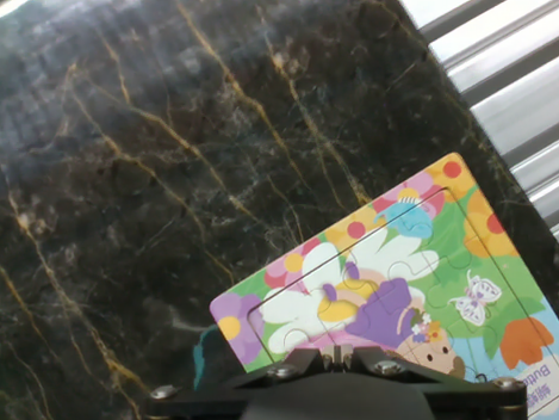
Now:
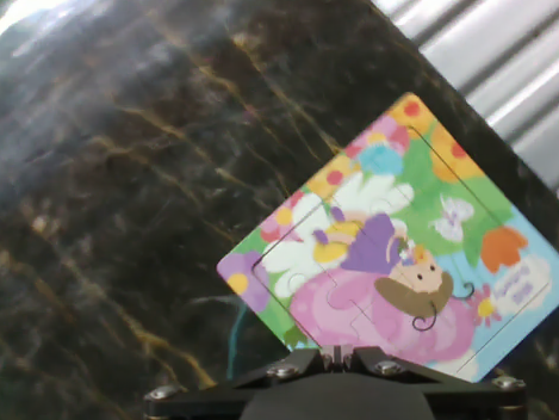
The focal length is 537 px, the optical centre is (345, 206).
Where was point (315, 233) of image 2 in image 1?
[324, 287]
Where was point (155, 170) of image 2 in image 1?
[162, 185]
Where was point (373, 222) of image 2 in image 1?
[389, 286]
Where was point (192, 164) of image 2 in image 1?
[204, 186]
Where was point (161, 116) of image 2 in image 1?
[180, 128]
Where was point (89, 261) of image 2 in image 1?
[71, 273]
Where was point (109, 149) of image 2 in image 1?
[115, 154]
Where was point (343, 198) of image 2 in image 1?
[361, 254]
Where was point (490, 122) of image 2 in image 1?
[532, 198]
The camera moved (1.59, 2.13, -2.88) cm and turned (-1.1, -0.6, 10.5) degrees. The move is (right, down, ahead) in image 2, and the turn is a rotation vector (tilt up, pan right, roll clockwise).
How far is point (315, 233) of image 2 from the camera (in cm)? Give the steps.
Match in image 1: (324, 287)
Lens distortion: small
Corrected for the turn = (324, 287) rotated by (1.1, 0.6, -10.5) degrees = (344, 278)
Disparity in y = 278 − 233 = 45 px
Pixels from centre = 278 − 206 = 72 px
Depth = (focal length × move down − pixels from centre × move ahead) / disparity = (537 × 2.13 − 72 × (-2.88)) / 45 = (1143.81 − (-207.36)) / 45 = 1351.17 / 45 = 30.0 cm
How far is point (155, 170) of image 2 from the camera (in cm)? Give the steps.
Match in image 1: (162, 185)
Lens distortion: small
Corrected for the turn = (162, 185) rotated by (1.1, 0.6, -10.5) degrees = (166, 208)
Disparity in y = 208 − 170 = 38 px
Pixels from centre = 208 − 206 = 2 px
Depth = (focal length × move down − pixels from centre × move ahead) / disparity = (537 × 2.13 − 2 × (-2.88)) / 38 = (1143.81 − (-5.76)) / 38 = 1149.57 / 38 = 30.3 cm
